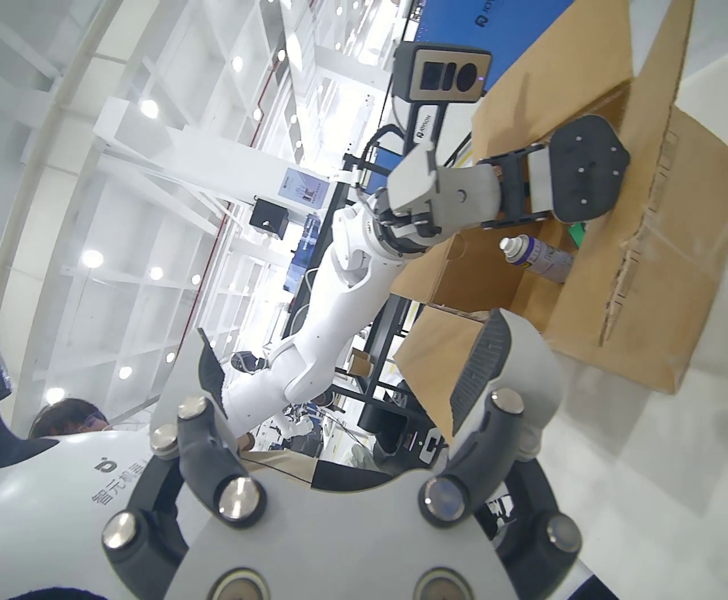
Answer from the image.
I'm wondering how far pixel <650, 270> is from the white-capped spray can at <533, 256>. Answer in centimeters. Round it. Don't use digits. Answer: Seventeen centimetres
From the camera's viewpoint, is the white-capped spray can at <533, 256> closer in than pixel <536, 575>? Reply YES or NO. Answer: NO
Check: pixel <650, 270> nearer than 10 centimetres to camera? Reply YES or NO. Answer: NO
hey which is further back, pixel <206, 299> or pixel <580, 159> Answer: Pixel <206, 299>
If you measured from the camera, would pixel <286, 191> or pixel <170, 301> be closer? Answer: Pixel <286, 191>
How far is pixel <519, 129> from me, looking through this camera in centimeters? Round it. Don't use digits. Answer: Thirty-three centimetres
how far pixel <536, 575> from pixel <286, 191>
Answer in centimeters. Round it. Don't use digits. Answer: Four hundred twenty-seven centimetres
